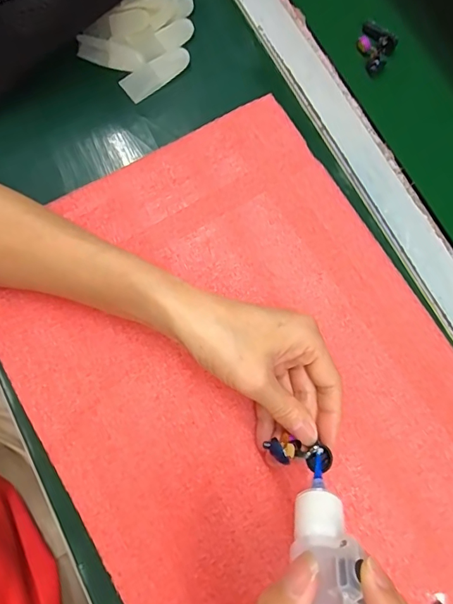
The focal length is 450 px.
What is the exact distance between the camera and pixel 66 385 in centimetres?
29.5

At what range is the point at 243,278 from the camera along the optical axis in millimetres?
318

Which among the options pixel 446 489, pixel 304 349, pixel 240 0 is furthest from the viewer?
pixel 240 0

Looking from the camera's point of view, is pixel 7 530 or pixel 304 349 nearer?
pixel 304 349

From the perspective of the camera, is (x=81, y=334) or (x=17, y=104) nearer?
(x=81, y=334)

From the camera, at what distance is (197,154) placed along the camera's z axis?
1.111 feet

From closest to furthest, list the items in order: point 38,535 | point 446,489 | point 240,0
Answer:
point 446,489 < point 38,535 < point 240,0

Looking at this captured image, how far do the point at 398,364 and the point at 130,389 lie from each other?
182mm

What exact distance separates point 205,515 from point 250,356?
115 mm

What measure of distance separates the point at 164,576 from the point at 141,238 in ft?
0.723

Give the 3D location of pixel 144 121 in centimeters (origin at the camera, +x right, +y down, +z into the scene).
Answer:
(-6.5, -14.4, 35.8)

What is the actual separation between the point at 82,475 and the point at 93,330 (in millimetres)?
93

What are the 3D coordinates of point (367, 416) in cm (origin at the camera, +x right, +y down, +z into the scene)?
(9.4, 7.6, 29.7)

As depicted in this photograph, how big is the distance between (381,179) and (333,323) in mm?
125

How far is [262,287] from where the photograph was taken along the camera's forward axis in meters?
0.318

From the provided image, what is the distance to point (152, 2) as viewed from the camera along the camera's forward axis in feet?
1.193

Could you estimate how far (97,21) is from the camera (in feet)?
1.170

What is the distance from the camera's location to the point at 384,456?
0.291 meters

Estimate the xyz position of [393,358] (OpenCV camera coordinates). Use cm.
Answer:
(11.4, 3.8, 30.6)

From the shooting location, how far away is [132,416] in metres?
0.293

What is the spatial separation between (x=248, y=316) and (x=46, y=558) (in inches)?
9.39

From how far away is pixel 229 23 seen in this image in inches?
14.67

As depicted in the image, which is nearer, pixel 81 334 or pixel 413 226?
pixel 81 334
